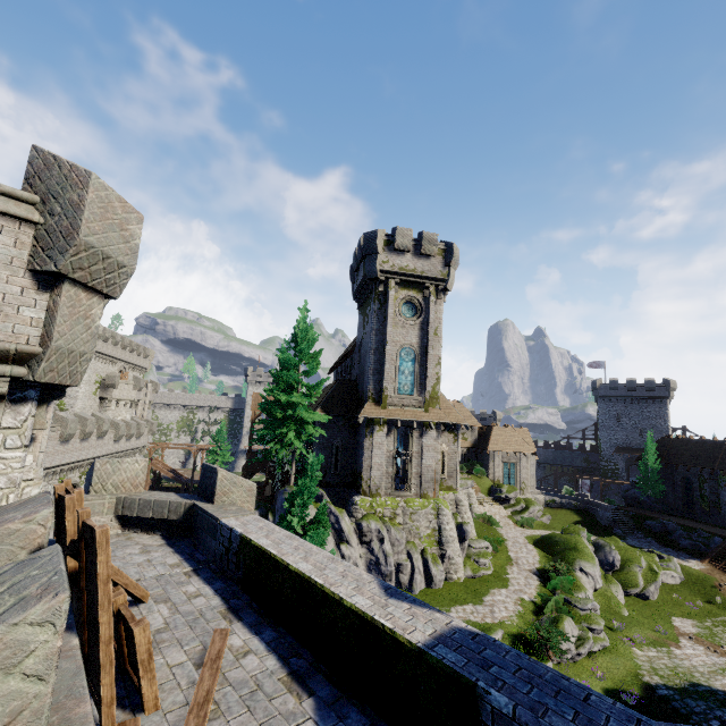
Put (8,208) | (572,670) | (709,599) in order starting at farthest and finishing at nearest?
(709,599)
(572,670)
(8,208)

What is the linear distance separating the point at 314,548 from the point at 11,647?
5.15 metres

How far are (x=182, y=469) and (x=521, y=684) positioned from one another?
8506cm

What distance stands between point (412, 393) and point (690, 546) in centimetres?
3299

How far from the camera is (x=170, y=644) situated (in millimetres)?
5598

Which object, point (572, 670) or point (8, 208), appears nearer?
point (8, 208)

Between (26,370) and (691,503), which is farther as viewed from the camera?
(691,503)

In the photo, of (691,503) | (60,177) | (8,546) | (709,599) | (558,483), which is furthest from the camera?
(558,483)

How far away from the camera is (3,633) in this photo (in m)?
2.63

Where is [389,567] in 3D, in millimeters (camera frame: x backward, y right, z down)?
(-22234, 1633, 12542)

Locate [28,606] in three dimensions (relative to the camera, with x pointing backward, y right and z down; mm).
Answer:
(-2793, -2570, 1872)

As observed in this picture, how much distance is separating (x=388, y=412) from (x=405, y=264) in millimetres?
11583

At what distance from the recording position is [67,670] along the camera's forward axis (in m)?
3.49

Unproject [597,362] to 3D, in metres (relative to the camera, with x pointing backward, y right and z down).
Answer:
(-67.50, 43.56, -0.11)

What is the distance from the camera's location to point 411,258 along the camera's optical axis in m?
28.7

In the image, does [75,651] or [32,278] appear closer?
[75,651]

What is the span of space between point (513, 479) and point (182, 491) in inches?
1886

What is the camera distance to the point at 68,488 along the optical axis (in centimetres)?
633

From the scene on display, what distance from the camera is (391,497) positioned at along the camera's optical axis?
26.3 metres

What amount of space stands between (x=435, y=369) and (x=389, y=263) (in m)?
8.99

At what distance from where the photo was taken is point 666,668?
2041 cm

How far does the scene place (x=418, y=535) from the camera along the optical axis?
25516mm

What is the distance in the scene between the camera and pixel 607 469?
63.1m
